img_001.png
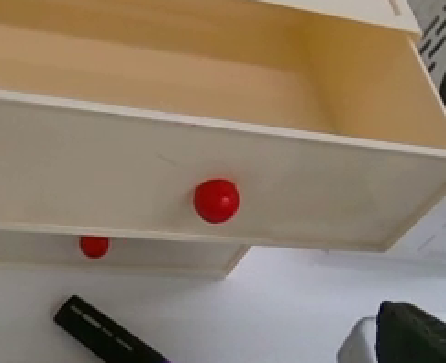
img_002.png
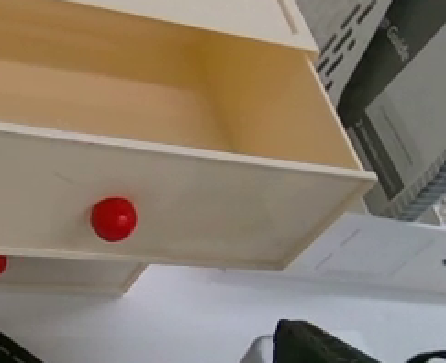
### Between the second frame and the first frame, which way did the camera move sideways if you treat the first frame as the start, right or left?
Right.

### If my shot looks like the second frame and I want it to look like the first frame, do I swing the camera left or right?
Left.

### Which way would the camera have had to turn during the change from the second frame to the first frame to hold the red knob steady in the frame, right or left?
Right.

